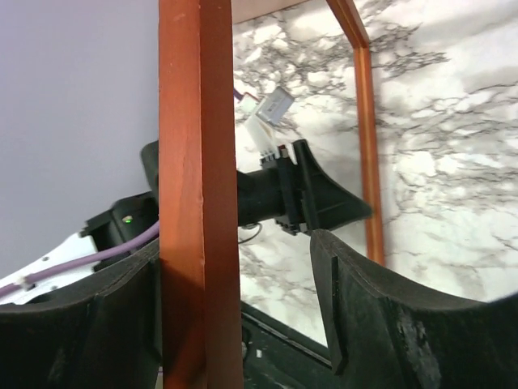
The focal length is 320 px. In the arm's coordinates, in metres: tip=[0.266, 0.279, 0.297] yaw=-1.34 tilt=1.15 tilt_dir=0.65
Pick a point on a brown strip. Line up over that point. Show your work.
Brown strip: at (198, 196)
Spot straight below the gripper: (424, 232)
Offset right in the picture ≈ 0.020 m, after correcting for the viewing angle (in raw pixels, the point is left of the landing spot)
Offset up in the picture ≈ 0.015 m
Picture right, in the arm's axes = (cos(yaw), sin(yaw)) = (cos(-1.34), sin(-1.34)) = (0.229, -0.973)
Picture up, in the arm's axes = (-sin(yaw), cos(yaw)) = (0.973, 0.229)
Move = offset right * picture right + offset up * picture up = 0.020 * (0.229, -0.973) + 0.015 * (0.973, 0.229) = (0.019, -0.016) m
Target = tip + move = (0.266, 0.279) + (0.019, -0.016) = (0.285, 0.263) m
Length of the move = sqrt(0.019^2 + (-0.016)^2) = 0.025 m
Already lined up (within 0.02 m)? 0.025 >= 0.02, so no
